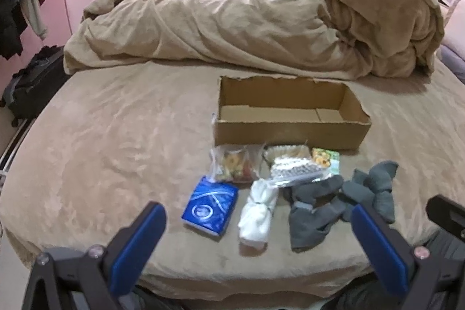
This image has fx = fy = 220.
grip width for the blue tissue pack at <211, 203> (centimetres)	6
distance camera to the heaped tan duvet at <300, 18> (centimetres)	47
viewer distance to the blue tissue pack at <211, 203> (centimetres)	28
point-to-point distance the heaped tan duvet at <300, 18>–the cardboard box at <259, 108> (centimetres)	26
